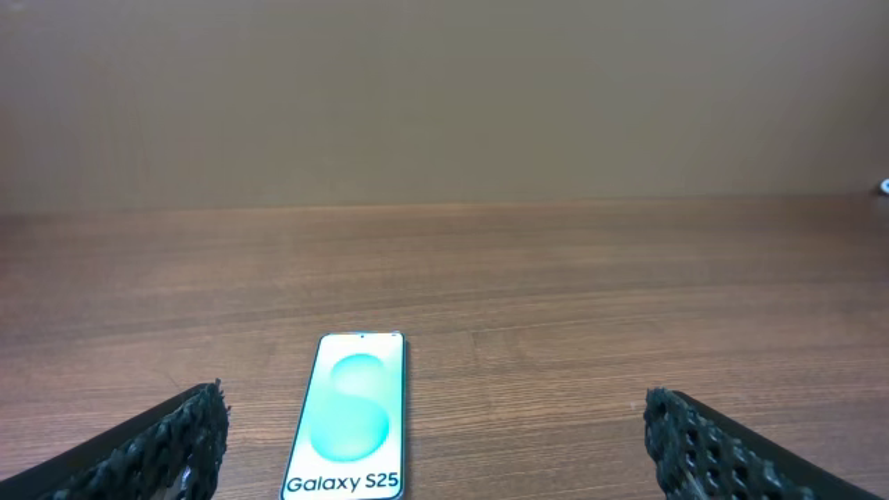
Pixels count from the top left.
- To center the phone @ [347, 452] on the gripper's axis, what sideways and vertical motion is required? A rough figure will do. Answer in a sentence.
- Aligning the claw with the phone @ [347, 452] in the gripper frame takes 6 cm to the left and 16 cm down.
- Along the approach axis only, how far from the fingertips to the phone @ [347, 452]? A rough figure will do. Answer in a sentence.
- The gripper's remaining advance to be level with the phone @ [347, 452] is 12 cm.
